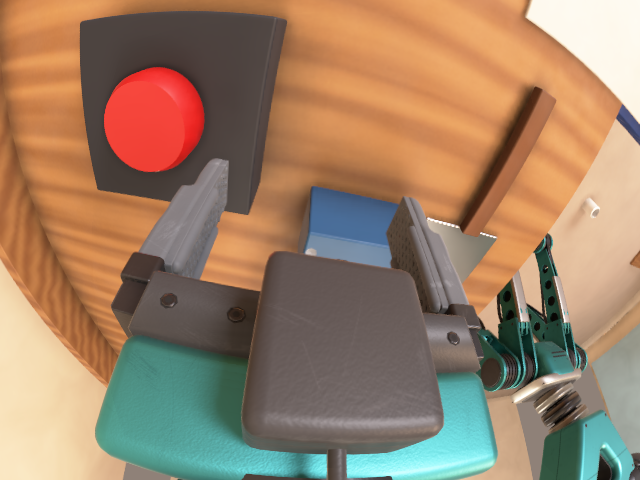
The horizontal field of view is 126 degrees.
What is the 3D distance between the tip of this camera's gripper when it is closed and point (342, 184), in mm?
101

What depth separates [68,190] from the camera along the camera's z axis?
9.74 inches

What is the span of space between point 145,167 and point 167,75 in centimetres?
6.1

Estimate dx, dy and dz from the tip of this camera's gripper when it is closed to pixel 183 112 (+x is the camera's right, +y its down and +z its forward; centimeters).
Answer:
(-7.3, -4.8, -1.7)

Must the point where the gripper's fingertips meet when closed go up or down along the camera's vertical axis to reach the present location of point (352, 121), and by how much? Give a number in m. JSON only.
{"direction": "up", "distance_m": 0.070}

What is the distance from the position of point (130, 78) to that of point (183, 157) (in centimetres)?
6.1

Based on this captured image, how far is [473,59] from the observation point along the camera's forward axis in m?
0.171

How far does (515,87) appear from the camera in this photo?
0.180 meters

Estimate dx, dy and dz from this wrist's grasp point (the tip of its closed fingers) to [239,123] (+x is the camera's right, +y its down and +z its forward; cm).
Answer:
(-4.6, -4.9, 0.9)

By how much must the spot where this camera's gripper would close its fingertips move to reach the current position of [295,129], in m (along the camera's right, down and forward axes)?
(-0.016, -0.065, 0.061)

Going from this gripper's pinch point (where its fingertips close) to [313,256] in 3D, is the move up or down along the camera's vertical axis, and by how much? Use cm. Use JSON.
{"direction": "down", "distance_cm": 2.6}

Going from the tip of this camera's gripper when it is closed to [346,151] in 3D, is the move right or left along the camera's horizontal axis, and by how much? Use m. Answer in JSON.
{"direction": "right", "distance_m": 0.026}

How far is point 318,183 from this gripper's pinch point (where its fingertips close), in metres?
0.098

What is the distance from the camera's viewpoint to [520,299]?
55.6 centimetres

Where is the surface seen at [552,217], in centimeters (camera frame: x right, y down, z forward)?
(27.7, -2.7, 26.7)

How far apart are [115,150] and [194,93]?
0.065 m

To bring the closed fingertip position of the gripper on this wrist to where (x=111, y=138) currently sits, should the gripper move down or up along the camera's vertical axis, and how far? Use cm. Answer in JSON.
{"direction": "up", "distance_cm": 4.2}

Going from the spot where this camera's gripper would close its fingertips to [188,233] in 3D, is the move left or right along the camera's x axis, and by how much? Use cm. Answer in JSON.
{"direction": "left", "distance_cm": 4.4}

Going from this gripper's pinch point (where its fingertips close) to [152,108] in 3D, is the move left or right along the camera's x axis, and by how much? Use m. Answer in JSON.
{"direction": "left", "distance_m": 0.092}

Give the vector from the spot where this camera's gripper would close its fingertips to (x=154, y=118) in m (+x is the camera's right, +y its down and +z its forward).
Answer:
(-0.092, -0.047, -0.018)
